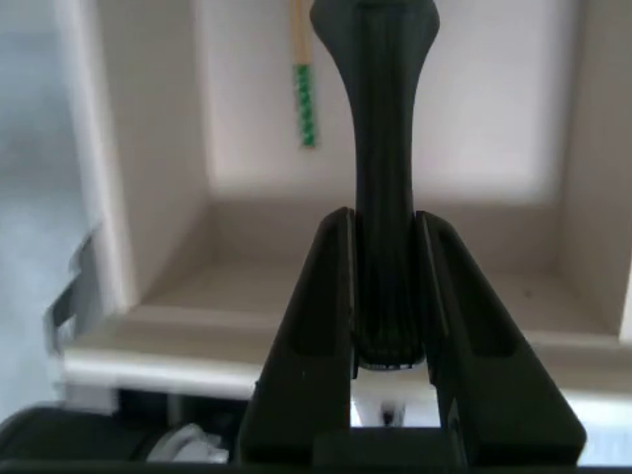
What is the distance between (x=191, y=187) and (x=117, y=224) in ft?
0.330

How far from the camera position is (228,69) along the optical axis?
40.7 centimetres

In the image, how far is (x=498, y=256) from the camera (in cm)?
40.3

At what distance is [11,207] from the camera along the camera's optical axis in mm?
1019

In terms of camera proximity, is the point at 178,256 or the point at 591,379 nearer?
the point at 591,379

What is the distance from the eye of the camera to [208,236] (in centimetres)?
43.9

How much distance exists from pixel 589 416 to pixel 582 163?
0.201 m

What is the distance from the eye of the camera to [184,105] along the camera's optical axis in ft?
1.276

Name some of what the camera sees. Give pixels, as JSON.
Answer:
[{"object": "long black utensil", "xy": [375, 132]}]

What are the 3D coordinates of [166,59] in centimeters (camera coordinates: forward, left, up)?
(36.0, 12.1, 14.5)

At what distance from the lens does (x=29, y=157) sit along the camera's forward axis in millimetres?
969

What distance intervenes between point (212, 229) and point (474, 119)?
276 mm

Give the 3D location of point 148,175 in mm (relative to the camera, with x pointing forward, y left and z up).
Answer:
(342, 128, 47)

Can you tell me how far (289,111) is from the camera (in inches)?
16.24

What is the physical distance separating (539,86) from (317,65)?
198mm

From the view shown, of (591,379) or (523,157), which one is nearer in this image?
(591,379)

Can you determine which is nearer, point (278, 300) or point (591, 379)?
point (591, 379)

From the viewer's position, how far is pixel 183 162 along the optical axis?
39.0 cm
